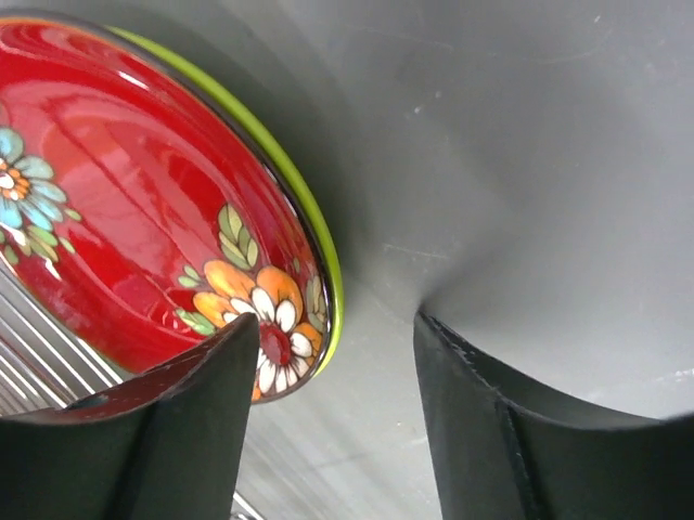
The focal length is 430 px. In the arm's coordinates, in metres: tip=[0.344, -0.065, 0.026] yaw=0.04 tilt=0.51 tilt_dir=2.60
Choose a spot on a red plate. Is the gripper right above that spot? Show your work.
Red plate: at (150, 232)
Spot straight below the gripper: (336, 321)
Gap right in the picture: about -0.075 m
Gap up in the picture: about 0.020 m
Picture right, in the arm's axes = (cos(yaw), sin(yaw)) = (cos(0.04), sin(0.04)) = (0.999, 0.040)
Picture up, in the arm's axes = (-sin(yaw), cos(yaw)) = (-0.040, 0.999)
Move = gap right * picture right + gap up * picture up = -0.075 * (0.999, 0.040) + 0.020 * (-0.040, 0.999) = (-0.076, 0.017) m
New position = tip + move = (0.344, -0.065) + (-0.076, 0.017) = (0.268, -0.048) m
Distance to move = sqrt((-0.076)^2 + 0.017^2) = 0.078 m
Lined up (within 0.02 m)? 0.078 >= 0.02, so no
